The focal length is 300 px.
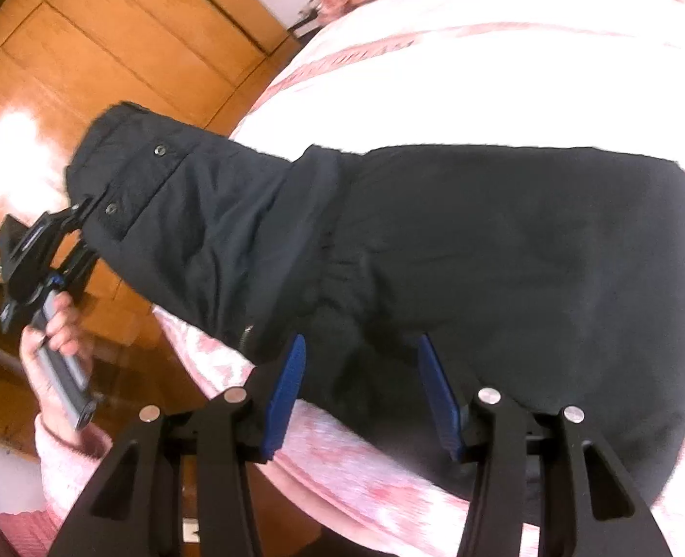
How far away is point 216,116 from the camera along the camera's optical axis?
5.391 ft

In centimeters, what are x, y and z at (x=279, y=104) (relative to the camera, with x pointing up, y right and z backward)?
(43.5, -16.4, -65.1)

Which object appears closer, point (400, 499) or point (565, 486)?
point (565, 486)

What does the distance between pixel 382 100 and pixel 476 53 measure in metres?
0.172

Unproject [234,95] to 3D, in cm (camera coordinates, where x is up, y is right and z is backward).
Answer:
(124.3, -76.0, -168.3)

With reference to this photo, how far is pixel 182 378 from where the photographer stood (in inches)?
55.61

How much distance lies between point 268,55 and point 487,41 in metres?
2.091

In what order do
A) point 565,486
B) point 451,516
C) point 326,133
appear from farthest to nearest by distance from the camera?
point 326,133, point 451,516, point 565,486

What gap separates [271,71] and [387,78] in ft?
6.371

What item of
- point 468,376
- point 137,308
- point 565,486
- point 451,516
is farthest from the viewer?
point 137,308

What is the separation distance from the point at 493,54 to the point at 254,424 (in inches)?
19.38

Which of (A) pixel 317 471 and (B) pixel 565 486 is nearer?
(B) pixel 565 486

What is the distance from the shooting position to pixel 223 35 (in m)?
1.453

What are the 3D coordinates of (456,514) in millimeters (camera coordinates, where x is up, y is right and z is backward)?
(-163, 75, -147)

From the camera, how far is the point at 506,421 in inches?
2.55

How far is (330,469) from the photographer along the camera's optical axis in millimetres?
214

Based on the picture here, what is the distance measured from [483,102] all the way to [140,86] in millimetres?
1902

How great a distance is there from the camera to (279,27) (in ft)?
5.657

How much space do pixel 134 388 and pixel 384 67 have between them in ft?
7.432

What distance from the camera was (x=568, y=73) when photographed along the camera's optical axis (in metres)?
0.222

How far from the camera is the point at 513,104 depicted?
0.258 meters

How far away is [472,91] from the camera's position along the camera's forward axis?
0.986ft

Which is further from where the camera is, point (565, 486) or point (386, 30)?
point (386, 30)
